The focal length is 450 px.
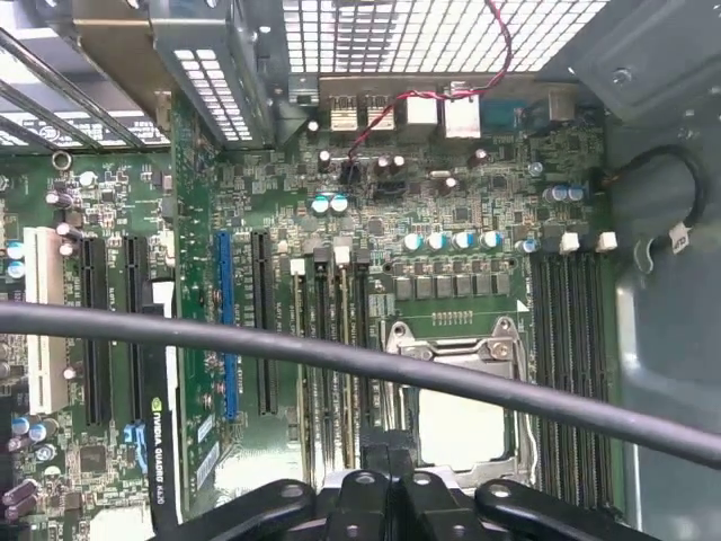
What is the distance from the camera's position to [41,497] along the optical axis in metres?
0.214

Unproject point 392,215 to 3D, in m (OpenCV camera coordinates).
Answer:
(0.018, -0.032, 0.231)

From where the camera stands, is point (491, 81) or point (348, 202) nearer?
point (491, 81)

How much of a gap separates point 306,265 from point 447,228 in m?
0.076

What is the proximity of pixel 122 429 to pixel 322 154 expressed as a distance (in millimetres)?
167

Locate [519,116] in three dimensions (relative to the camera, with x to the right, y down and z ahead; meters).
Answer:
(0.085, -0.085, 0.235)

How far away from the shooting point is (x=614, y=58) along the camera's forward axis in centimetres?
17.0

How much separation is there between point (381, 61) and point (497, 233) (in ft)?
0.330

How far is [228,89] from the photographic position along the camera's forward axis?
158mm

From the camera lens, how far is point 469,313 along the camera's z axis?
0.233 meters

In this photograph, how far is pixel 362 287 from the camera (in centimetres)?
22.7

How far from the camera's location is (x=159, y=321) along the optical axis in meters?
0.092

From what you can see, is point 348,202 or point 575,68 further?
point 348,202

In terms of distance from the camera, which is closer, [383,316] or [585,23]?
[585,23]

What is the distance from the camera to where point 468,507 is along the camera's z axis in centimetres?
10.0

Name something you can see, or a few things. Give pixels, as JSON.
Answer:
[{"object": "black cable", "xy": [339, 355]}]

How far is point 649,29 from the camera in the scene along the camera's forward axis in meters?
0.151

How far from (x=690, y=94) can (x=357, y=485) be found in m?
0.183
